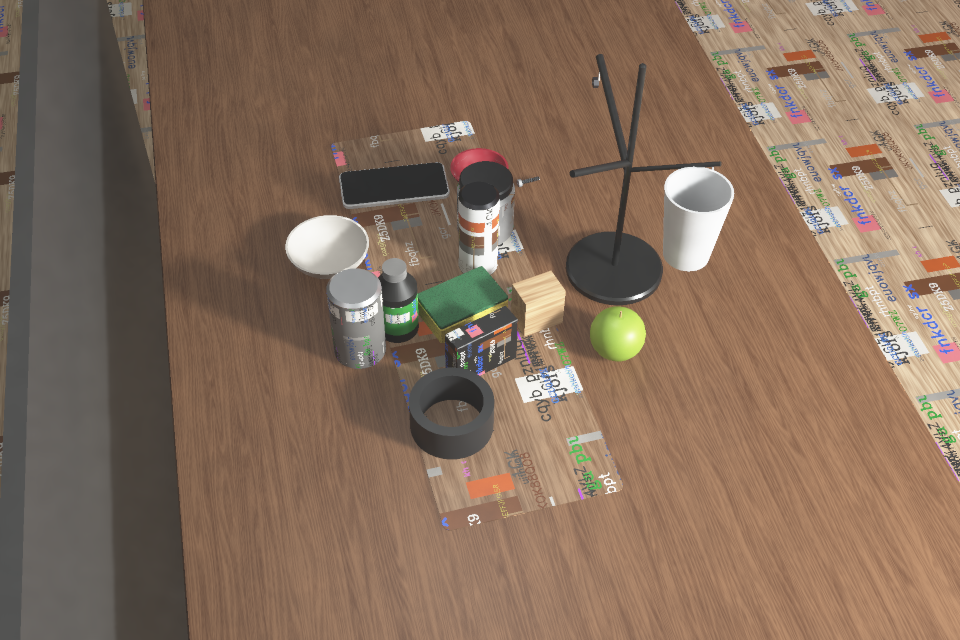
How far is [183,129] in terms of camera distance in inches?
69.92

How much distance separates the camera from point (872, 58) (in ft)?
9.956

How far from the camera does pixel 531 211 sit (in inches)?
65.60

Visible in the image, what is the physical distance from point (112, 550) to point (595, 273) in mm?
702

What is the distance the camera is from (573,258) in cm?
158.6

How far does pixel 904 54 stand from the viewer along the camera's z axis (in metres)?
3.048

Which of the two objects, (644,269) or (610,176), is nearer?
(644,269)

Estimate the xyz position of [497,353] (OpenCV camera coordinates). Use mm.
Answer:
(22, 42, 1455)

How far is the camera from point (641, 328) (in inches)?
57.23

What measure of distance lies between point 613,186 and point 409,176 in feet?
0.977

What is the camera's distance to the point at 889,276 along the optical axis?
8.268 ft

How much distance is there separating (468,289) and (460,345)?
0.444 ft

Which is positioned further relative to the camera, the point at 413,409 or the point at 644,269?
the point at 644,269

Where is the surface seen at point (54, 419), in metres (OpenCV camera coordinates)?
(-0.422, 0.099, 1.158)

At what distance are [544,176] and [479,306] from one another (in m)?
0.306

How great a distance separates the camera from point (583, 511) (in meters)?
1.340

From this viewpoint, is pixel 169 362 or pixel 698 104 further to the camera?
pixel 698 104
